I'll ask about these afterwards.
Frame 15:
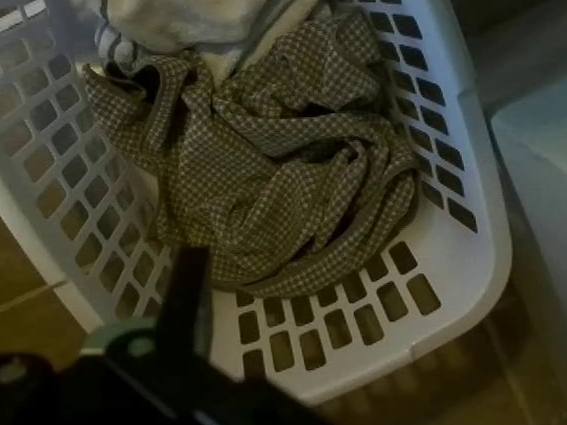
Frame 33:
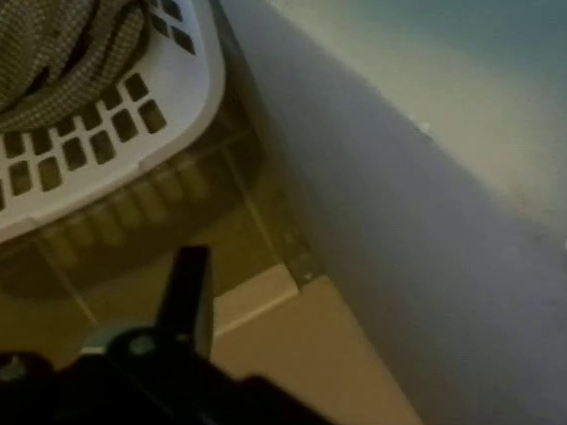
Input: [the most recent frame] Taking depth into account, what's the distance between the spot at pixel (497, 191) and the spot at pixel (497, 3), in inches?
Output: 5.9 in
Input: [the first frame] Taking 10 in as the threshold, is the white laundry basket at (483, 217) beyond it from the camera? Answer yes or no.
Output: yes
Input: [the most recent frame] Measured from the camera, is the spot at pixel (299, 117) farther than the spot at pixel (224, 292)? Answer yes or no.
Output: no
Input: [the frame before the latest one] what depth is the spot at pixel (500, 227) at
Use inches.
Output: 26.8 in
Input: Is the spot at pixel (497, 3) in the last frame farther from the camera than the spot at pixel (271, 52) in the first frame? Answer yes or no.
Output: no
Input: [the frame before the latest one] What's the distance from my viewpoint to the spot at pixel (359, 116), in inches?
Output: 30.0 in
